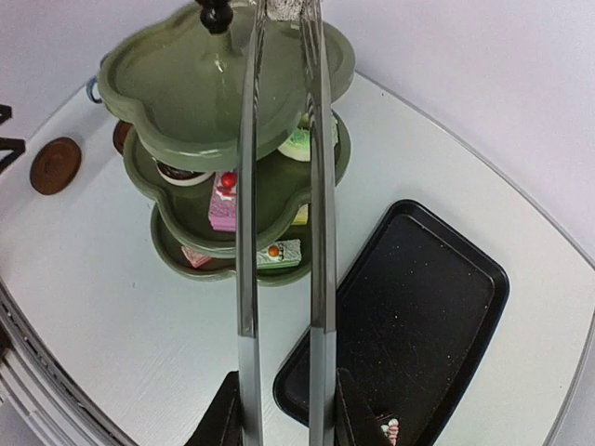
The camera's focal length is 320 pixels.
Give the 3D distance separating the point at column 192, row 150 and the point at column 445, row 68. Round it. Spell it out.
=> forty-seven centimetres
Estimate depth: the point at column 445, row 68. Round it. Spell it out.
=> forty-five centimetres
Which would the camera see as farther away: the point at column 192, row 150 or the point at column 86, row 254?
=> the point at column 86, row 254
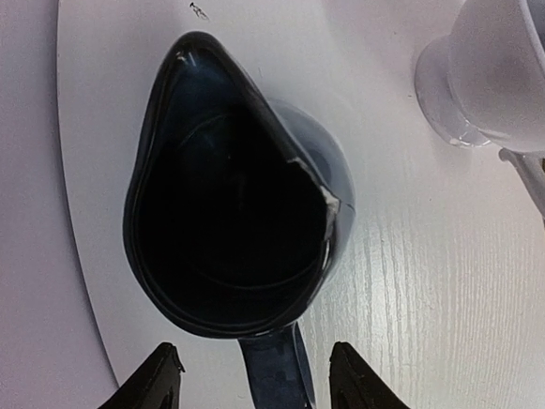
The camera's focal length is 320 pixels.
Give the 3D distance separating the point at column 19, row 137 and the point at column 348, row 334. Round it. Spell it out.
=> twenty centimetres
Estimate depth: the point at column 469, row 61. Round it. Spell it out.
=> nine centimetres
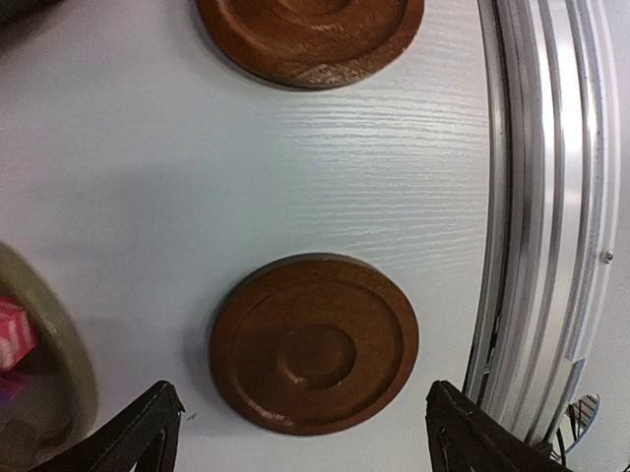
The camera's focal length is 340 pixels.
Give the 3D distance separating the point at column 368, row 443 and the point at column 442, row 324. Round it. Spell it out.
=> ten centimetres
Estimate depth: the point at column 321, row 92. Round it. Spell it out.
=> fourteen centimetres
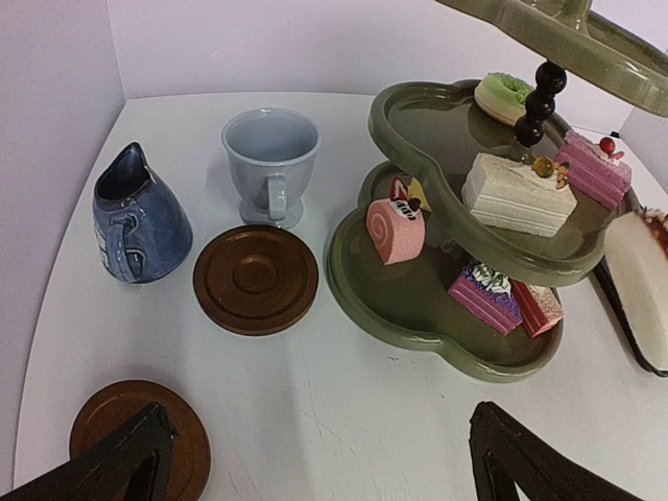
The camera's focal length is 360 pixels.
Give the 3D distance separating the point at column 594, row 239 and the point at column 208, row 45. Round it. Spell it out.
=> fifty-four centimetres
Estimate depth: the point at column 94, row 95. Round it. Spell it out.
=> thirty-eight centimetres
